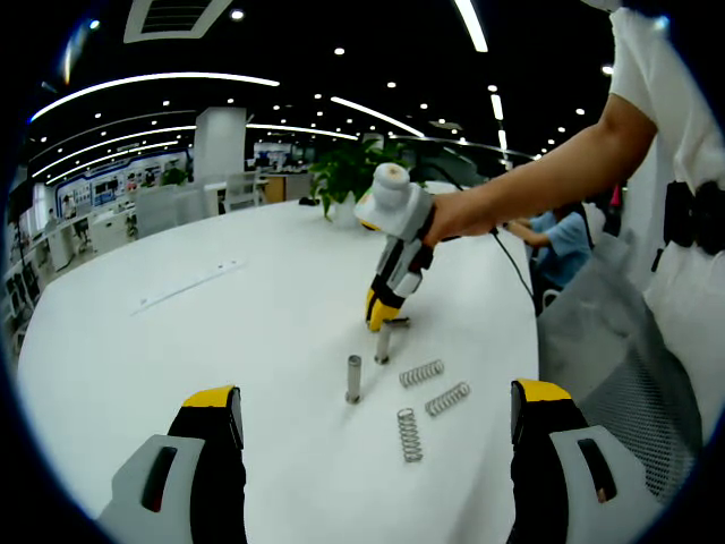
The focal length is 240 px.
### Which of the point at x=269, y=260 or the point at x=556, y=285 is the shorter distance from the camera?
point at x=269, y=260

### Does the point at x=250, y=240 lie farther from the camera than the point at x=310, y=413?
Yes.

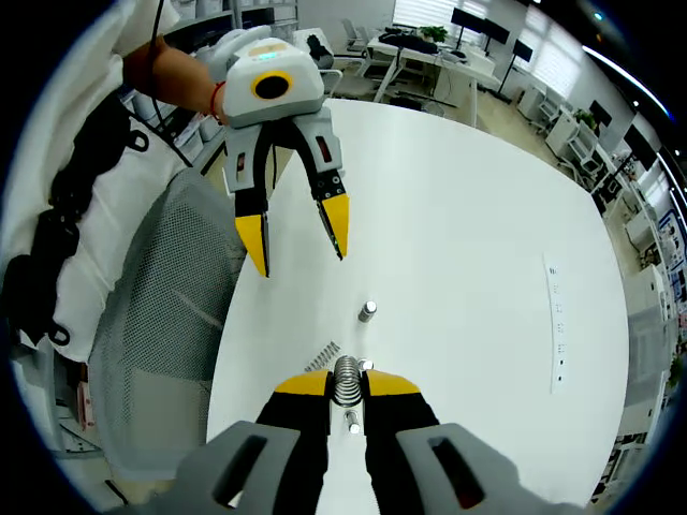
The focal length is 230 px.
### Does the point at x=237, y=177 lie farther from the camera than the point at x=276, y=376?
No.

